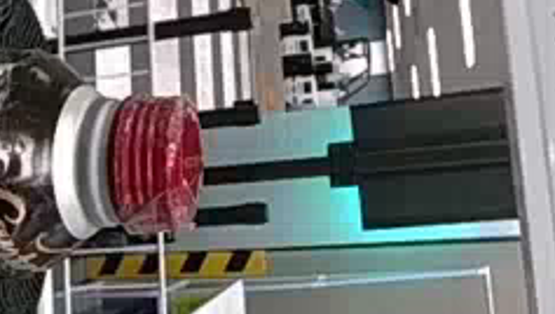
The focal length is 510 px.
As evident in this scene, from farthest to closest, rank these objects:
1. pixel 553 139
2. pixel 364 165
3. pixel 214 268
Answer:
1. pixel 214 268
2. pixel 364 165
3. pixel 553 139

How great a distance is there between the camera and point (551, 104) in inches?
13.21

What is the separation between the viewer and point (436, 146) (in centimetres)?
127.1

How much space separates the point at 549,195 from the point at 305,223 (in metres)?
1.729

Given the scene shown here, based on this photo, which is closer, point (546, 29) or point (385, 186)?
point (546, 29)

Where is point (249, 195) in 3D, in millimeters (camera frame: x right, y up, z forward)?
(-122, -160, 2090)

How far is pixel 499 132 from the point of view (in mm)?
1282

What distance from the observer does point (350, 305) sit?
195.8 centimetres

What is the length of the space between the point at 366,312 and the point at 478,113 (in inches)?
37.61

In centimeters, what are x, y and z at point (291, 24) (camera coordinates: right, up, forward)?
(21.7, 230.3, 894.2)

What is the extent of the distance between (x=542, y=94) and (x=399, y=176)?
38.19 inches

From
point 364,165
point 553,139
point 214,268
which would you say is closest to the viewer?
point 553,139

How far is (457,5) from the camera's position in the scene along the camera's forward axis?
20.693 ft

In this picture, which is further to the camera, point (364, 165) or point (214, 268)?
point (214, 268)

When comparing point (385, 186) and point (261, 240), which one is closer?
point (385, 186)

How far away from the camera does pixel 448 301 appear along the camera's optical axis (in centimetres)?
190.1

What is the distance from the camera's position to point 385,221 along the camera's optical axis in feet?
4.444

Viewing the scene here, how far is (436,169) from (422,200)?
0.315 ft

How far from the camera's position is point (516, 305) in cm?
188.2

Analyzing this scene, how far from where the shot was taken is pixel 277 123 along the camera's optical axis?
210.6 centimetres

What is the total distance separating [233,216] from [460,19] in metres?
5.544

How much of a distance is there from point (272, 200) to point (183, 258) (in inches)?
17.50

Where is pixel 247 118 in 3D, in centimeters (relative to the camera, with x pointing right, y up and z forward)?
(-9.9, 11.9, 157.3)
